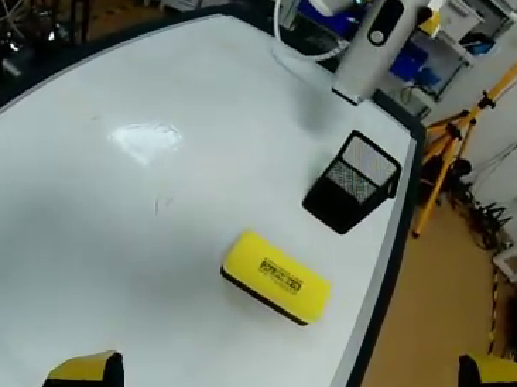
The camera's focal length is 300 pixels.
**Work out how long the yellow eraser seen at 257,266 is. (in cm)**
Roughly 11.2 centimetres at its longest.

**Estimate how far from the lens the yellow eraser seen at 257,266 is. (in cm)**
I'd say 29.4 centimetres.

